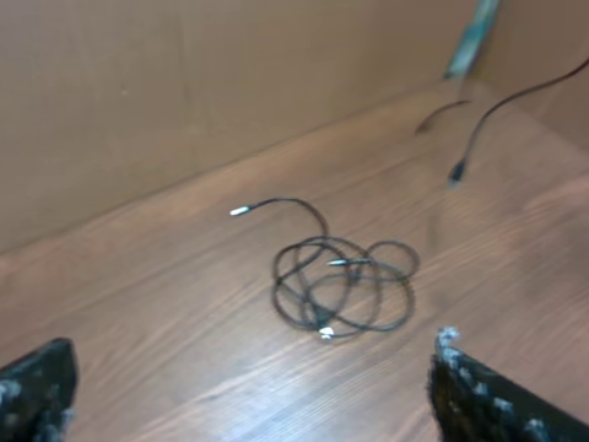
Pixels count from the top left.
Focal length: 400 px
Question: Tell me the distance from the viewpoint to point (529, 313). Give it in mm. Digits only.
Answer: 661

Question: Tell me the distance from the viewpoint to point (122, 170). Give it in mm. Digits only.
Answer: 665

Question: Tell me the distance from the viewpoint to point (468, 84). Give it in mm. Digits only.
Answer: 1047

